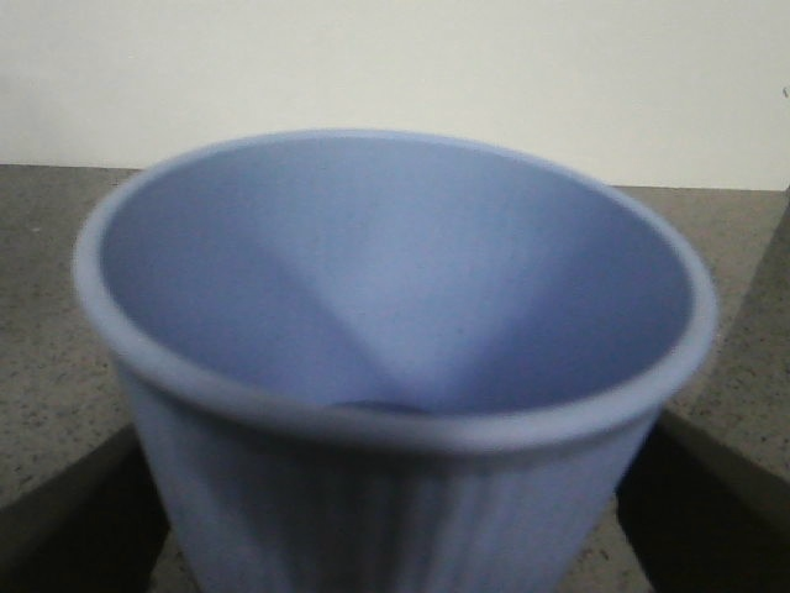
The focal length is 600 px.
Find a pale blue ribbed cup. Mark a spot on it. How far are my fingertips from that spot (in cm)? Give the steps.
Where the fingertips would meet: pixel (403, 447), depth ≈ 11.7 cm
Pale blue ribbed cup: pixel (401, 351), depth ≈ 12.8 cm
Forward = object depth - fingertip depth = 12.8 - 11.7 = 1.1 cm
Right of the fingertips ≈ 0.0 cm
Down from the fingertips ≈ -1.7 cm
Total distance = √(forward² + right² + down²) = √(1.1² + 0.0² + (-1.7)²) = 2.0 cm
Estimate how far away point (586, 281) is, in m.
0.098
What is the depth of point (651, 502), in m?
0.097
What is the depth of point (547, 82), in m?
0.360
